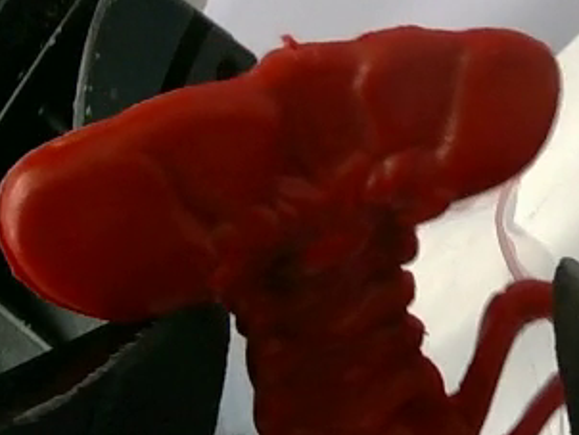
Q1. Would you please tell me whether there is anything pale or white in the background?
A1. Yes, there is.

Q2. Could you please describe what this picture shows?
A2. A close-up of a glossy red, rubbery-looking object with two rounded lobes and a ridged section, seen near dark gripper fingers against a pale and dark background.

Q3. Pixel [397, 46] — depth?
A3. 0.117 m

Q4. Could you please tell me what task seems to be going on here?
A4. A gripper seems to be reaching for or handling an object.

